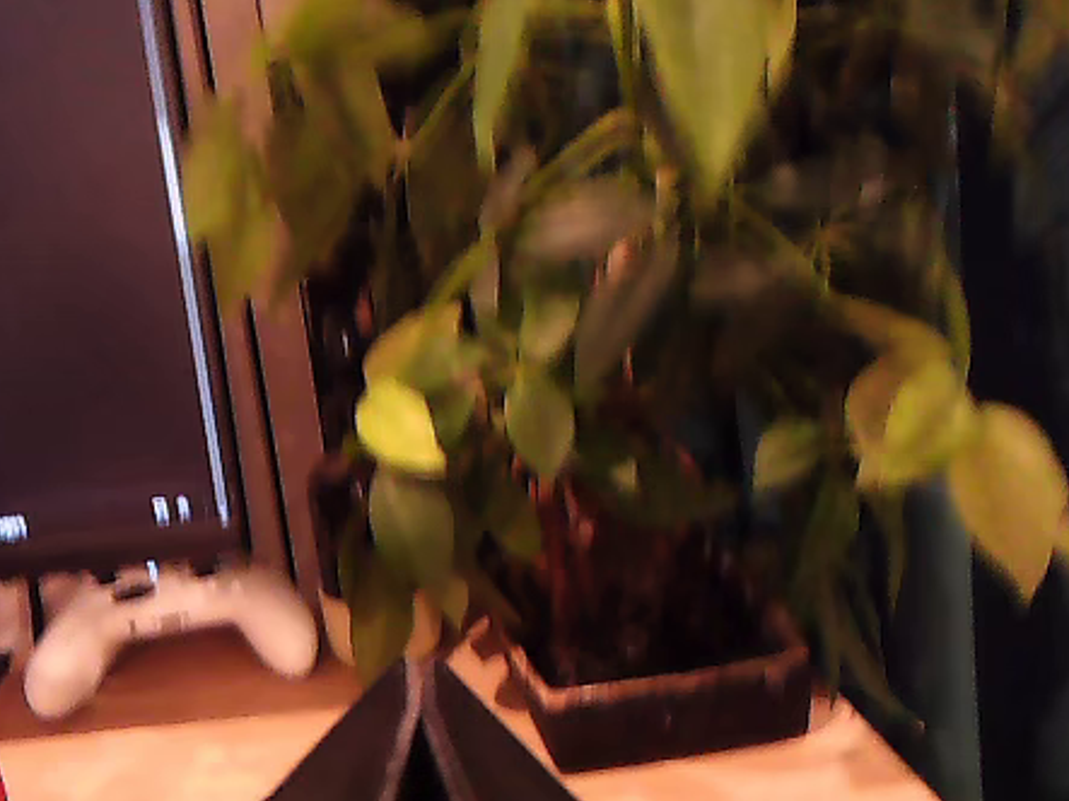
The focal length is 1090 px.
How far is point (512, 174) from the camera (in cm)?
46.8
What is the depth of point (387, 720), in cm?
11.1
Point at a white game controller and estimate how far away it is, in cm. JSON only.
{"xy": [249, 599], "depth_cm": 61.7}
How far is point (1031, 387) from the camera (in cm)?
59.1
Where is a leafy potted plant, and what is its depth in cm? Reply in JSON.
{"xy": [614, 194], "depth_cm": 42.9}
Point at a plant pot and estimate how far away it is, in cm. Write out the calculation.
Location: (749, 700)
Endpoints: (529, 707), (809, 671)
Span in pixels = sqrt((809 - 529)**2 + (707 - 671)**2) = 282 px
Physical span ~ 12.2 cm
Depth = focal length * physical span / span in pixels = 1090 * 12.2 / 282 = 47.2 cm
